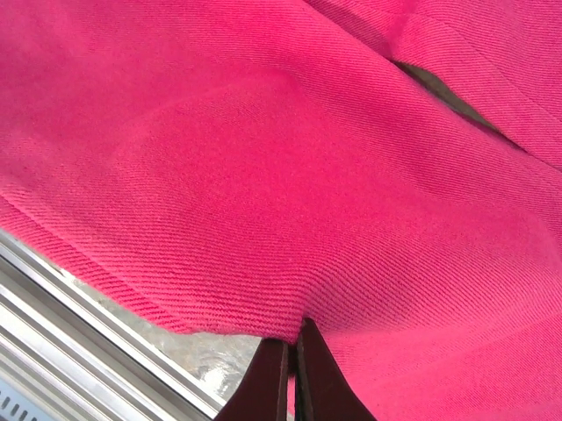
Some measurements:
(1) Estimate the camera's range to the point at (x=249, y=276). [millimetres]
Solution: 89 mm.
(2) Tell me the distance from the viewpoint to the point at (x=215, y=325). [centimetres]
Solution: 8.3 cm.
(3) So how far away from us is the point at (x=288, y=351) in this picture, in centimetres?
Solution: 7.9 cm.
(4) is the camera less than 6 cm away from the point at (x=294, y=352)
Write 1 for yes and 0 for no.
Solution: 0
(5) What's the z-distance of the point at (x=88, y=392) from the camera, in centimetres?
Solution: 30.7 cm.
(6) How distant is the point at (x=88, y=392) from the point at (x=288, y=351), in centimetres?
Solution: 31.7 cm.
